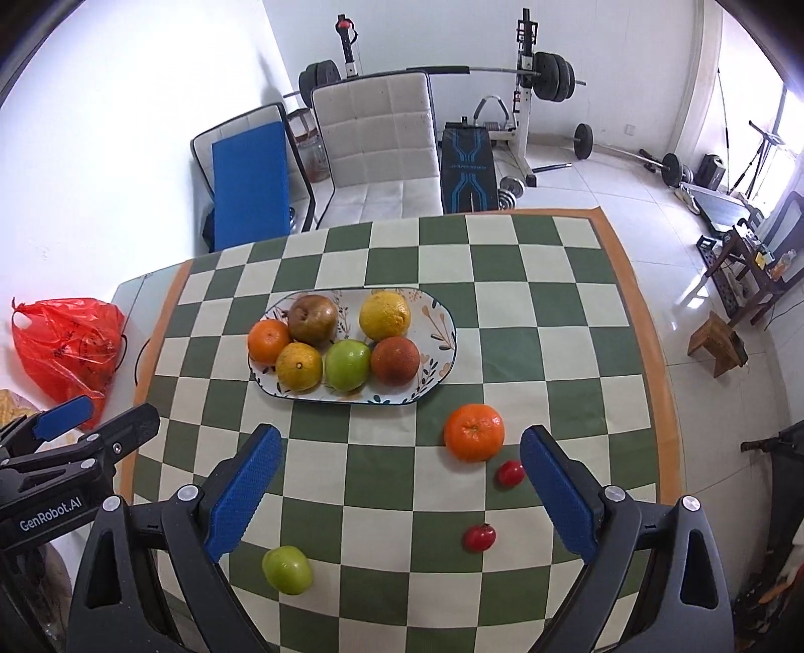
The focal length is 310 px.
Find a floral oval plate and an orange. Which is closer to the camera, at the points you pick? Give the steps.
Floral oval plate: at (431, 329), depth ≈ 39.1 cm
Orange: at (473, 429), depth ≈ 29.5 cm
Compare the depths: 29.5 < 39.1
Closer to the camera: orange
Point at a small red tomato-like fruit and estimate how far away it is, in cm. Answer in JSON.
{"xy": [481, 536], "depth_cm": 26.5}
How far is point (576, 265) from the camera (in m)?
0.42
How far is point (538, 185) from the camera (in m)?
1.59
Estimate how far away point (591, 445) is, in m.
0.31
